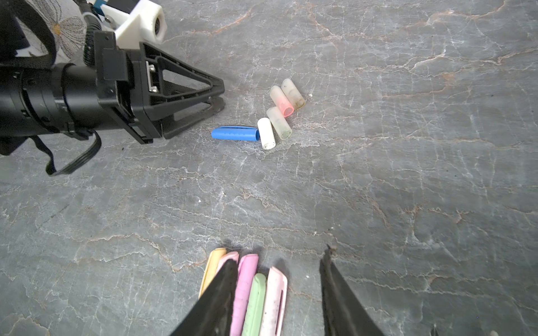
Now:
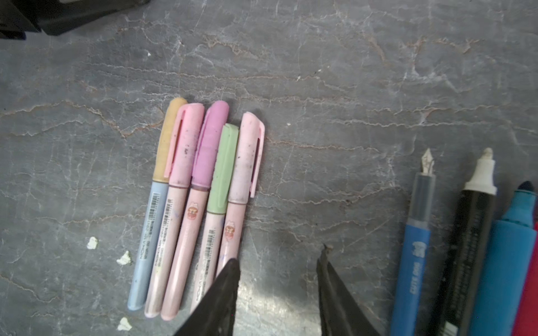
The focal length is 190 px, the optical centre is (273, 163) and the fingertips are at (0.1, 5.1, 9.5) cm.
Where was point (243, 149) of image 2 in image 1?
[269, 306]
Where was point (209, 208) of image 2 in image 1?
out of view
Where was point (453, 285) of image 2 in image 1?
out of view
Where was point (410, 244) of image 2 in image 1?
out of view
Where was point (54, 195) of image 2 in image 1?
[113, 321]
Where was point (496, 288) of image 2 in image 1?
out of view
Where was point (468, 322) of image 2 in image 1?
out of view
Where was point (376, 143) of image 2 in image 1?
[386, 306]
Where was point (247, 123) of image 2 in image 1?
[273, 280]
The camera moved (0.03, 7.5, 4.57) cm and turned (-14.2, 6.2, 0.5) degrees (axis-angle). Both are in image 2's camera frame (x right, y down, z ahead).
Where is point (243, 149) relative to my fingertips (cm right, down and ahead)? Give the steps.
Match in image 1: (269, 306)
Lens distortion: small, but non-square pixels can throw off triangulation
Depth ≈ 12.8 cm
Right of the camera = (x − centre x) × depth ÷ focal length = (243 − 273) × 12.8 ÷ 190 = -2.0 cm
Down from the camera = (y − centre y) × depth ÷ focal length = (149 − 163) × 12.8 ÷ 190 = -0.9 cm
Offset = (right, down, depth) − fingertips = (-2.0, -0.9, 12.8) − (0.1, 5.1, 9.5) = (-2.1, -6.0, 3.3) cm
Is that point where the fingertips would close? no
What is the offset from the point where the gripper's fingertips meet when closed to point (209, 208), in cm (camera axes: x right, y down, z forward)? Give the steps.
Match in image 1: out of view, so can't triangulate
Depth ≈ 12.6 cm
Right of the camera ≈ -4.3 cm
Down from the camera ≈ 2.8 cm
Offset = (right, down, depth) − fingertips = (-4.3, 2.8, 12.6) − (0.1, 5.1, 9.5) = (-4.4, -2.3, 3.1) cm
Is that point where the fingertips would close? no
